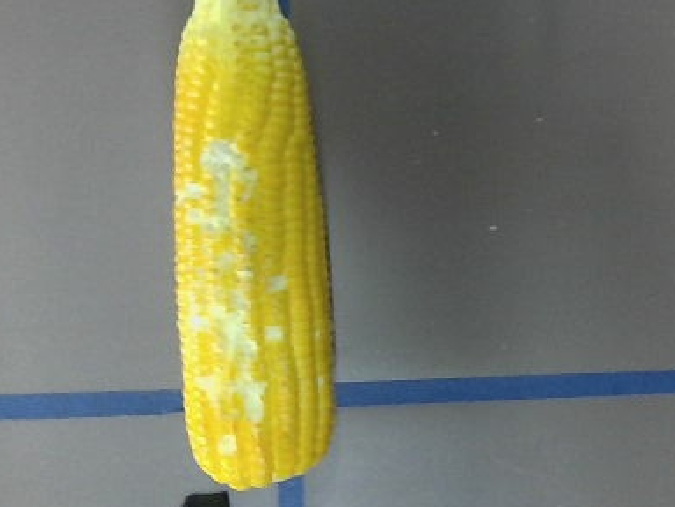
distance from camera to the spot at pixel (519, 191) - 0.31 metres.
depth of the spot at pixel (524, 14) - 0.30 metres.
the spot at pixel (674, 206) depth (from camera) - 0.31 metres.
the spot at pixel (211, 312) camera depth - 0.27 metres.
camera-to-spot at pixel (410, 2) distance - 0.30 metres.
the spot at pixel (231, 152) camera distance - 0.26 metres.
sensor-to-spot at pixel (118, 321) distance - 0.32 metres.
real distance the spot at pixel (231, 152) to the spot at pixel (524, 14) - 0.12 metres.
